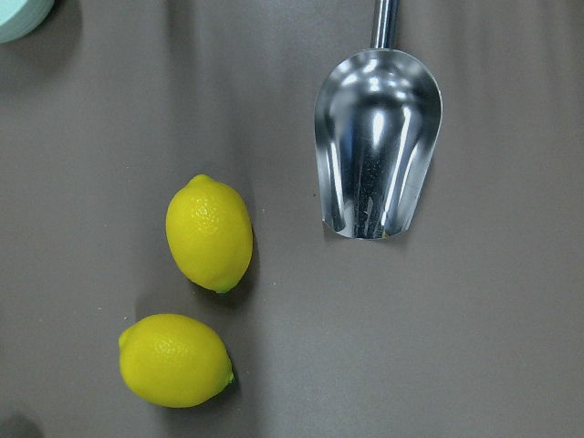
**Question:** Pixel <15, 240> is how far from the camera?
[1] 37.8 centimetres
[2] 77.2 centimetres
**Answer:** 1

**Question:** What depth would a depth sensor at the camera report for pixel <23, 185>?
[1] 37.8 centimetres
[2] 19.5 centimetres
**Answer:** 1

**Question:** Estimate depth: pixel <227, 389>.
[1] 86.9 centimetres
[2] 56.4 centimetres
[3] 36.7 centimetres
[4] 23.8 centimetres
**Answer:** 3

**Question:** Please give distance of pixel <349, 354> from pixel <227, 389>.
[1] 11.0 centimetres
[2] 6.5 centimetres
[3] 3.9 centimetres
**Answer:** 1

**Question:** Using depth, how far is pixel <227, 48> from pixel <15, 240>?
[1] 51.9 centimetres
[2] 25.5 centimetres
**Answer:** 2

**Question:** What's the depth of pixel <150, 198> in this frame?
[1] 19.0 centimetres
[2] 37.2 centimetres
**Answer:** 2

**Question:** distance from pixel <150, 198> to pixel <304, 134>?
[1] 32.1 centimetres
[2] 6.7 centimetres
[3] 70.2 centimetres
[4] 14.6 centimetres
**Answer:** 4

